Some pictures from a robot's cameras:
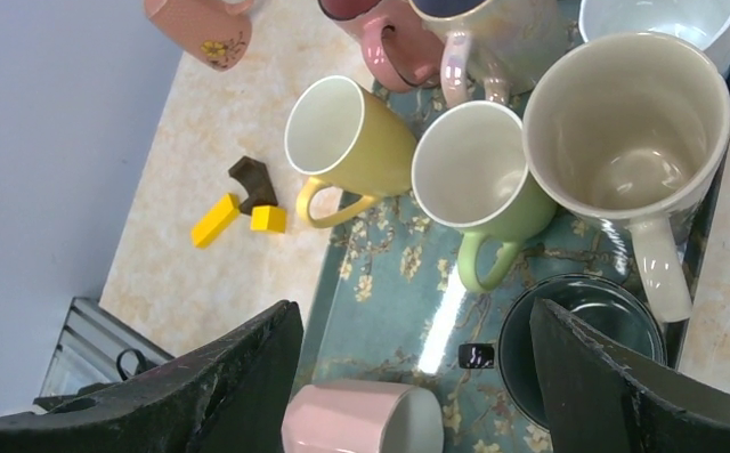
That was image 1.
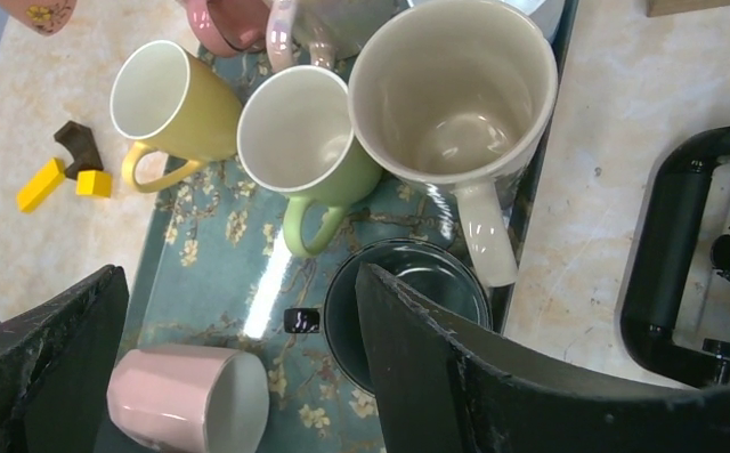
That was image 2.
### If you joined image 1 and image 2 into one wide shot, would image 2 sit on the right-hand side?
Yes

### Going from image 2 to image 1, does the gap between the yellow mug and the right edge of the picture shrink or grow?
Shrink

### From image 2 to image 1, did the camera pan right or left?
Left

